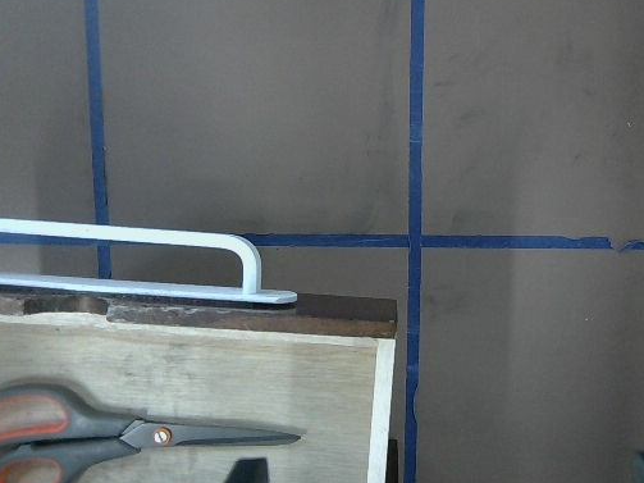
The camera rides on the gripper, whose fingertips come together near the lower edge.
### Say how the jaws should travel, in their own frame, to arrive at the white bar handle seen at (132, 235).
left: 0.153 m, then up: 0.052 m, then forward: 0.155 m

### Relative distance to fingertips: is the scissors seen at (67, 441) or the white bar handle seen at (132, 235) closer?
the white bar handle

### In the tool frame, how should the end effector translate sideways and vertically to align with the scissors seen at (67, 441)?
left: 0.211 m, then down: 0.073 m

